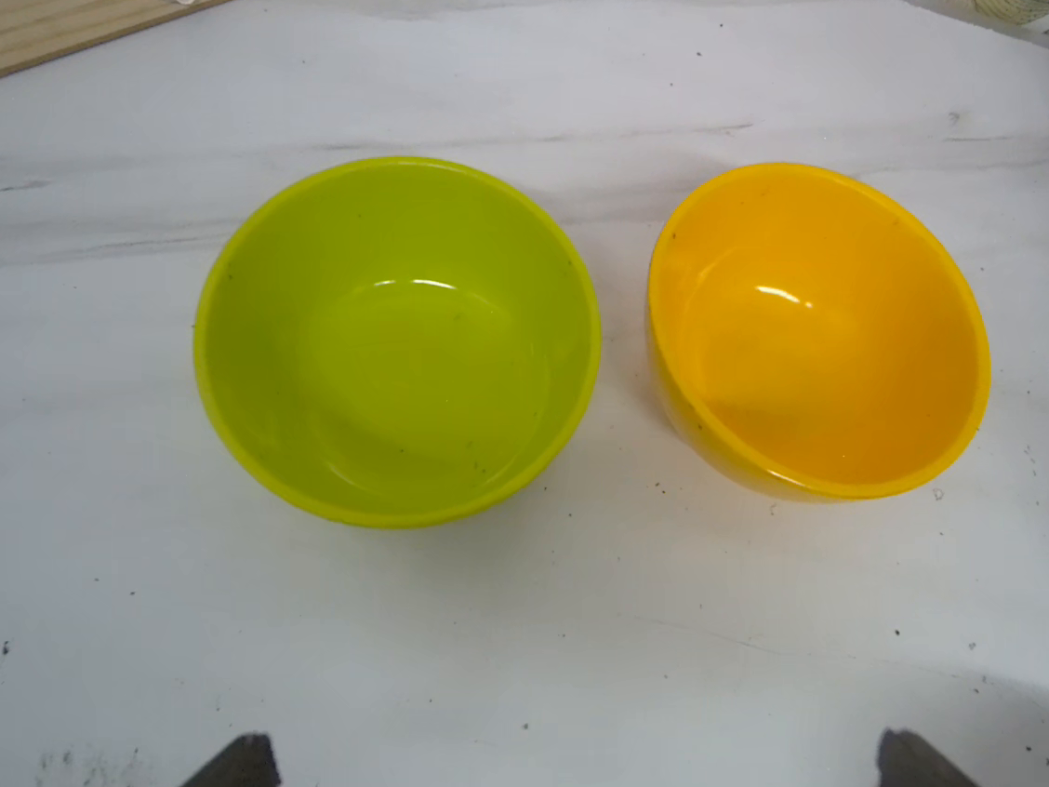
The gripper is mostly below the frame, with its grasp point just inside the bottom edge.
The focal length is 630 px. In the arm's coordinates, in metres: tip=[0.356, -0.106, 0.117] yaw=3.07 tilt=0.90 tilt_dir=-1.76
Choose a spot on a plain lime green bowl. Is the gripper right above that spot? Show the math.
Plain lime green bowl: at (398, 318)
Spot straight below the gripper: (521, 751)
Error right in the picture ≈ -0.049 m
Error up in the picture ≈ 0.131 m
Picture right, in the arm's axes = (cos(yaw), sin(yaw)) = (cos(3.07), sin(3.07)) = (-0.997, 0.072)
Picture up, in the arm's axes = (-sin(yaw), cos(yaw)) = (-0.072, -0.997)
Move = error right × picture right + error up × picture up = -0.049 × (-0.997, 0.072) + 0.131 × (-0.072, -0.997) = (0.039, -0.134) m
Goal = tip + move = (0.356, -0.106) + (0.039, -0.134) = (0.395, -0.240) m
Distance to move = √(0.039² + (-0.134)²) = 0.140 m
Lined up (within 0.02 m)? 0.140 ≥ 0.02, so no
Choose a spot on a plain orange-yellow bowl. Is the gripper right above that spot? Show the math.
Plain orange-yellow bowl: at (820, 353)
Spot straight below the gripper: (521, 751)
Error right in the picture ≈ 0.109 m
Error up in the picture ≈ 0.127 m
Picture right, in the arm's axes = (cos(yaw), sin(yaw)) = (cos(3.07), sin(3.07)) = (-0.997, 0.072)
Picture up, in the arm's axes = (-sin(yaw), cos(yaw)) = (-0.072, -0.997)
Move = error right × picture right + error up × picture up = 0.109 × (-0.997, 0.072) + 0.127 × (-0.072, -0.997) = (-0.118, -0.119) m
Goal = tip + move = (0.356, -0.106) + (-0.118, -0.119) = (0.238, -0.225) m
Distance to move = √((-0.118)² + (-0.119)²) = 0.168 m
Lined up (within 0.02 m)? 0.168 ≥ 0.02, so no
